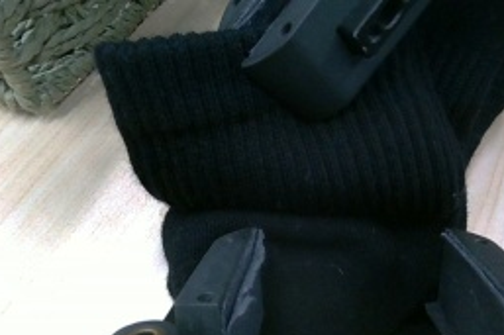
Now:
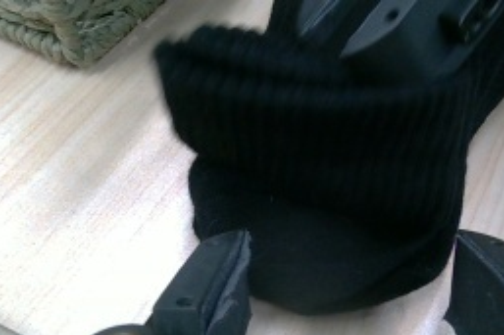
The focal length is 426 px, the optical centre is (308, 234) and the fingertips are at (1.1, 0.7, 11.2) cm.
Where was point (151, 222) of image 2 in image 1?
[132, 278]
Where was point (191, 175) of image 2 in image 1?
[164, 230]
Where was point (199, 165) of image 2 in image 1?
[172, 217]
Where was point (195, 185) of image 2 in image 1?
[169, 241]
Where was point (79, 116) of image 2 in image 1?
[38, 169]
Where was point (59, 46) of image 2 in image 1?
[12, 94]
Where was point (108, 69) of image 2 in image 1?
[70, 113]
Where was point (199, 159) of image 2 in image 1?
[171, 211]
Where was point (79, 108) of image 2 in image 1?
[38, 160]
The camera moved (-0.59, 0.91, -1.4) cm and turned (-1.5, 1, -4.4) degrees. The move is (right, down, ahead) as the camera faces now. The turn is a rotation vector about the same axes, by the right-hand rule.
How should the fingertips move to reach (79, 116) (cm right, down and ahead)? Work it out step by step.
In image 1: (38, 169)
Lens distortion: small
Without the rotation = (38, 169) rotated by (1.5, -1, 4.4) degrees = (32, 136)
Disparity in x = 32 - 79 = -47 px
Pixels from centre = 32 - 308 = -276 px
Depth = (focal length × move right - pixels from centre × move ahead) / disparity = (426 × (-0.59) - (-276) × (-1.4)) / (-47) = (-251.34 - 386.4) / (-47) = -637.74 / (-47) = 13.6 cm
Right of the camera = (x - centre x) × depth / focal length = (79 - 308) × 13.6 / 426 = -7.3 cm
Down from the camera = (y - centre y) × depth / focal length = (116 - 234) × 13.6 / 426 = -3.8 cm
From the fingertips = (right, down, depth) - fingertips = (-7.3, -3.8, 13.6) - (1.1, 0.7, 11.2) = (-8.4, -4.5, 2.4) cm
Is that point where the fingertips would close? no
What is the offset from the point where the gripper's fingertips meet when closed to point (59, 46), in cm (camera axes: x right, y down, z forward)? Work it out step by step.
In image 1: (12, 94)
Lens distortion: small
Without the rotation = (12, 94) rotated by (1.5, -1, 4.4) degrees = (10, 57)
Disparity in x = 10 - 59 = -49 px
Pixels from centre = 10 - 308 = -298 px
Depth = (focal length × move right - pixels from centre × move ahead) / disparity = (426 × (-0.59) - (-298) × (-1.4)) / (-49) = (-251.34 - 417.2) / (-49) = -668.54 / (-49) = 13.6 cm
Right of the camera = (x - centre x) × depth / focal length = (59 - 308) × 13.6 / 426 = -7.9 cm
Down from the camera = (y - centre y) × depth / focal length = (46 - 234) × 13.6 / 426 = -6.0 cm
From the fingertips = (right, down, depth) - fingertips = (-7.9, -6.0, 13.6) - (1.1, 0.7, 11.2) = (-9.0, -6.7, 2.4) cm
Is that point where the fingertips would close? no
